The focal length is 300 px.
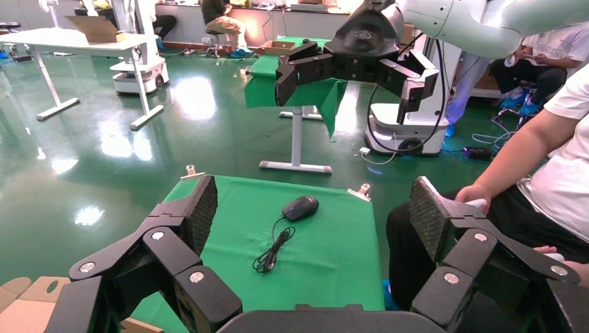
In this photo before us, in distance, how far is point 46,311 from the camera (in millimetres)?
582

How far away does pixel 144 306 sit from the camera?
596mm
